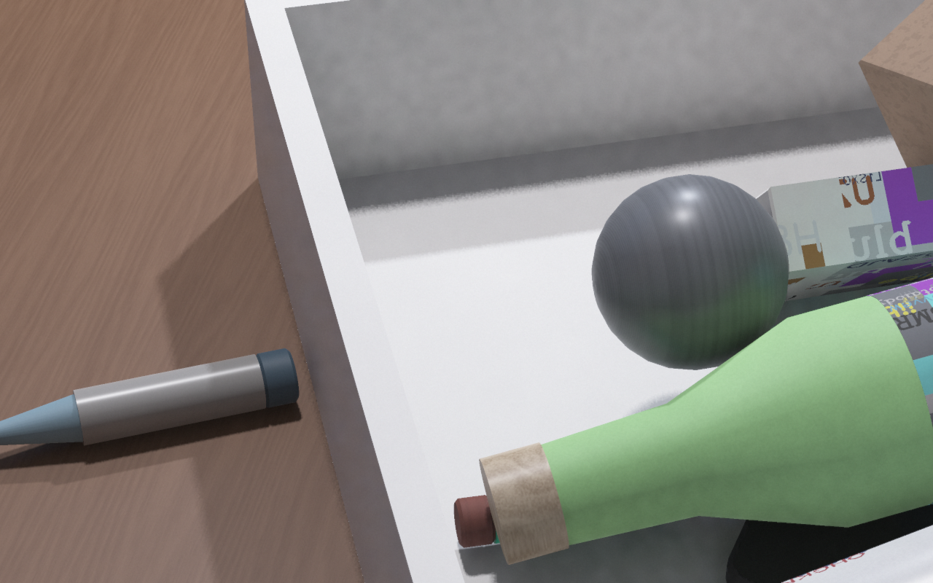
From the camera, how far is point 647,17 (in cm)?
73.7

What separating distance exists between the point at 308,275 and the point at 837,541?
172mm

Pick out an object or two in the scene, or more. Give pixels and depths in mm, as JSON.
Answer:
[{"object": "ball", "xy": [689, 272], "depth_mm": 589}]

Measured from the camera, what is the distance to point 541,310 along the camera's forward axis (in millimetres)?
692

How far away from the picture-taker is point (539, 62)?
0.738 m

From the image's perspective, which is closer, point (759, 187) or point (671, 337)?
point (671, 337)

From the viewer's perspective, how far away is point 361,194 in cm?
74.2

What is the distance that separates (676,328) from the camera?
0.595m

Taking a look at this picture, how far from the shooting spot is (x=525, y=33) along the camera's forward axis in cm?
73.0

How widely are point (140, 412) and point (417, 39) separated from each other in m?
0.168

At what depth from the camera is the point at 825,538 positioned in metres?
0.600

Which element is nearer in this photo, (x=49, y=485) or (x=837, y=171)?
(x=49, y=485)

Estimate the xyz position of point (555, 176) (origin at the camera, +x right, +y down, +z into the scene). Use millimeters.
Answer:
(31, -41, 751)

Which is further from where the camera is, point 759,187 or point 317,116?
point 759,187

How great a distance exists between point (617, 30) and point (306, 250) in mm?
167

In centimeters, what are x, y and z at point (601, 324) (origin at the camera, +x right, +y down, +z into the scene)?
(4.4, 1.1, 68.7)

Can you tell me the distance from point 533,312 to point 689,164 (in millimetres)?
101

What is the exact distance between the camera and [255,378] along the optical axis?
648 mm
